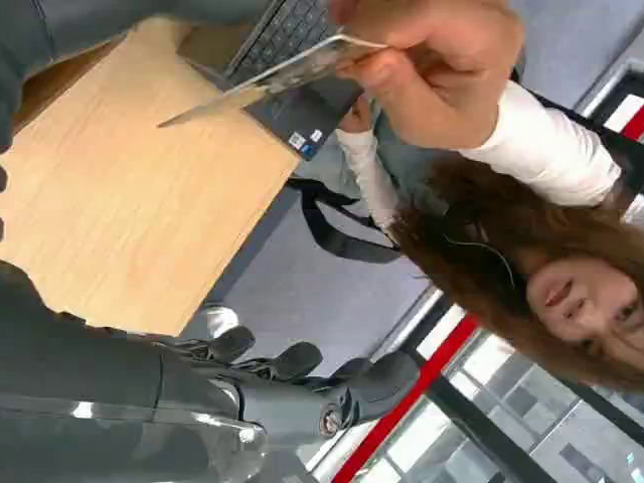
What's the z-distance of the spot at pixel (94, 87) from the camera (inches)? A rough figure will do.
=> 16 in.
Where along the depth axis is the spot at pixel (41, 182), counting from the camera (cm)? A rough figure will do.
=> About 41 cm.
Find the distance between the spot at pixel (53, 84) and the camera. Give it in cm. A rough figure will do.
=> The camera is 26 cm from the spot at pixel (53, 84).
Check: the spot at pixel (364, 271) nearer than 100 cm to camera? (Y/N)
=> N
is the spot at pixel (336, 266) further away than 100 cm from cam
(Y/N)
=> Y
